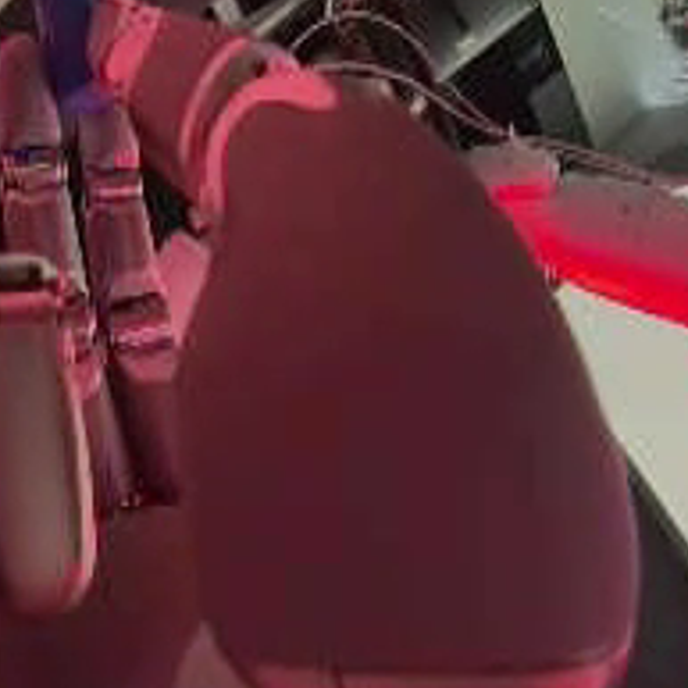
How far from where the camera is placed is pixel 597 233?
41.0 centimetres

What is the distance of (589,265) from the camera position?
1.383 ft

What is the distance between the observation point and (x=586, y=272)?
428 millimetres

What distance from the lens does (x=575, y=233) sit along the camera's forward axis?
1.393ft

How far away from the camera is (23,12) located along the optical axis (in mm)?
201
